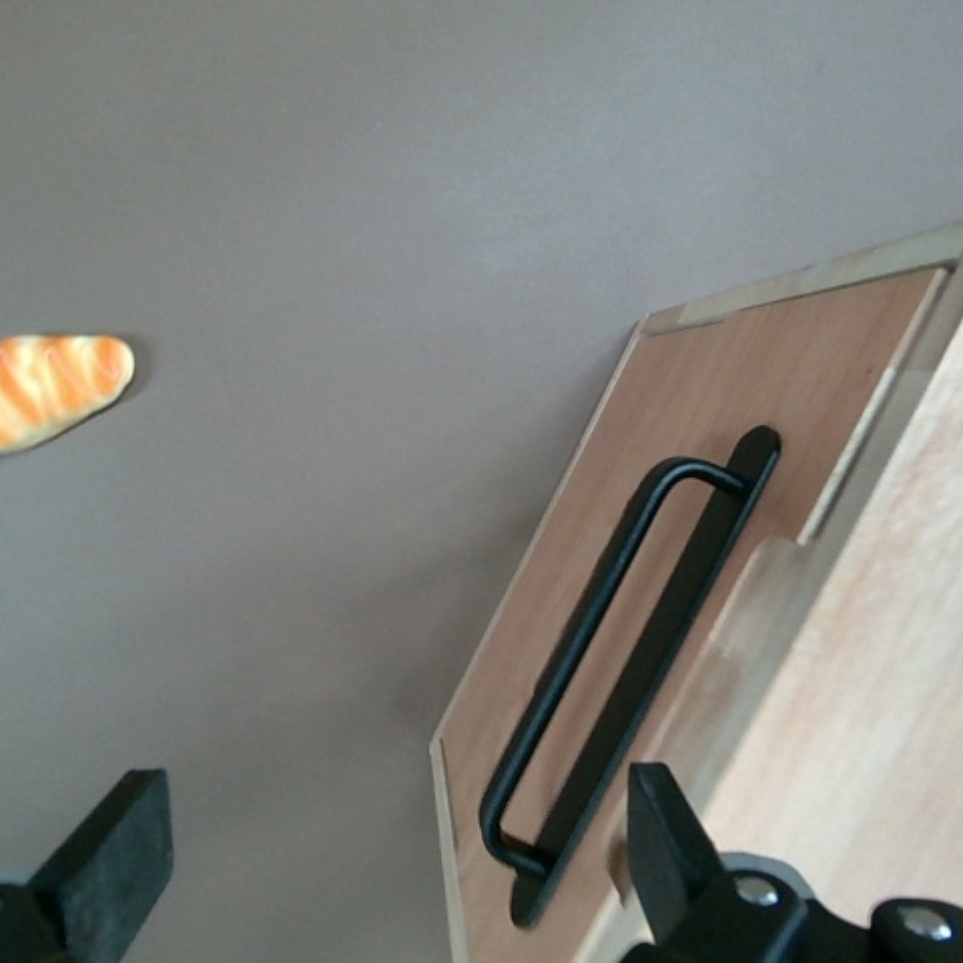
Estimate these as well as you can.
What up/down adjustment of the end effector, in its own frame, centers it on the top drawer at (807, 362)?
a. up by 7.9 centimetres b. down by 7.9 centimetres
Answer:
a
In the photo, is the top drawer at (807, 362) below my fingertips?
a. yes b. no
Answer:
b
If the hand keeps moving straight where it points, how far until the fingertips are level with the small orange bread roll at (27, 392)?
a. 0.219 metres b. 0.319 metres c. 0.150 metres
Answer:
b
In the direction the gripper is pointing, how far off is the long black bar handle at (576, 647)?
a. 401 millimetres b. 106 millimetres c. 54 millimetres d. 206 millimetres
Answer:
b
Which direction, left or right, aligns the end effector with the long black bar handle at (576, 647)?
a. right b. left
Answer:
a
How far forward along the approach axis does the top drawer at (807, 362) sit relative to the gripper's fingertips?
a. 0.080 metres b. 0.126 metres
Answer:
b
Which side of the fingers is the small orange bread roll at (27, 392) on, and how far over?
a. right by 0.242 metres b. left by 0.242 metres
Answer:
b
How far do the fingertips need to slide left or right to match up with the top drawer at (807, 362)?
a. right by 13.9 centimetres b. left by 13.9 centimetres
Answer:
a
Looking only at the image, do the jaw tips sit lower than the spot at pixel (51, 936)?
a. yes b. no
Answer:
b
